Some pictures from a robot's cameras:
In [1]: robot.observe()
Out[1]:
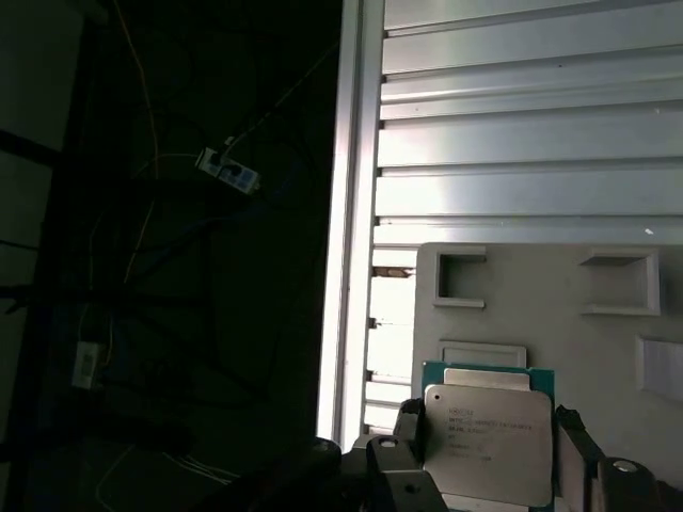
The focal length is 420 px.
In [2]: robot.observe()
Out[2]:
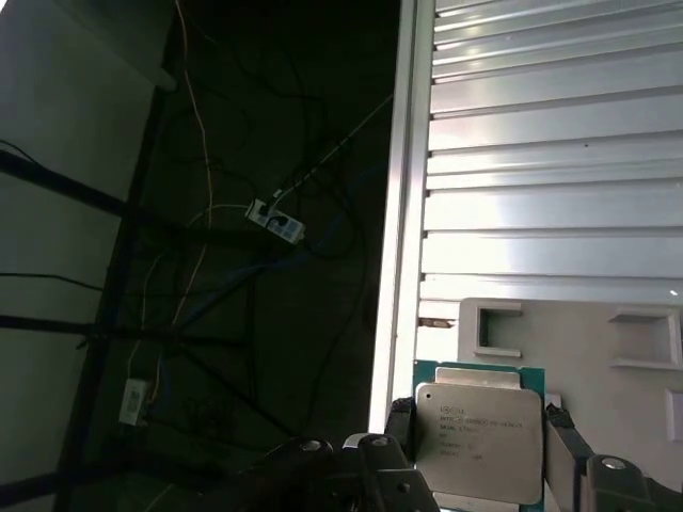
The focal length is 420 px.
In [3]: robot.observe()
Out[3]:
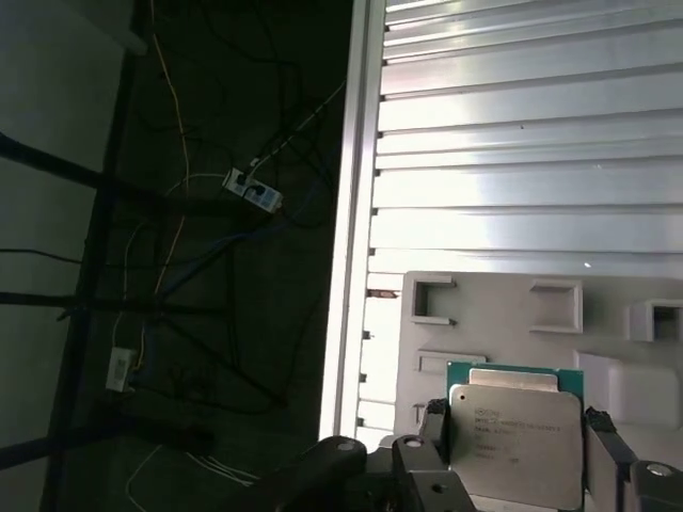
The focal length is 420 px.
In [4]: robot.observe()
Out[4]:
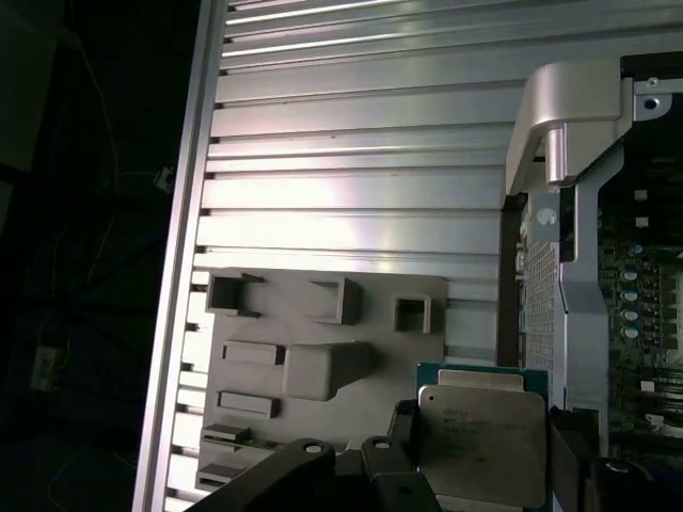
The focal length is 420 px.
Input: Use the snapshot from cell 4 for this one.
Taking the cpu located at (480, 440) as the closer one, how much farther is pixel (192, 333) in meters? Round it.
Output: 0.3m
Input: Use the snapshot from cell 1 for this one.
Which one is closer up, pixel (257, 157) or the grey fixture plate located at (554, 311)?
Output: The grey fixture plate located at (554, 311)
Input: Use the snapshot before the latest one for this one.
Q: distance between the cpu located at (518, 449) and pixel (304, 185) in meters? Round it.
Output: 1.3m
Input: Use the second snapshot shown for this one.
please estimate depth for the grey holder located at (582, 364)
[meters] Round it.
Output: 0.3m
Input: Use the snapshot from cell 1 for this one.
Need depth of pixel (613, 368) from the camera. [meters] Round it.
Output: 0.3m
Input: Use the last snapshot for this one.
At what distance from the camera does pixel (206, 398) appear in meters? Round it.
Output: 0.4m
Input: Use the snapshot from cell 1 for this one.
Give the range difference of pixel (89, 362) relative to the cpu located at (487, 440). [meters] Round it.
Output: 1.2m
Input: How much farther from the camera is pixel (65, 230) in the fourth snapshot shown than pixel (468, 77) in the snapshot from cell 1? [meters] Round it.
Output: 1.2m
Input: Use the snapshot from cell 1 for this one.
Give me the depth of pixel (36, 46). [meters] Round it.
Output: 1.4m
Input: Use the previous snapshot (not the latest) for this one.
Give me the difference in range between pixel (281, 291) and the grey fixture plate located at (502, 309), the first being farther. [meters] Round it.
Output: 1.0m
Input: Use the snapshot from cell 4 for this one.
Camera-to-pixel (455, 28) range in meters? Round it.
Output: 0.4m
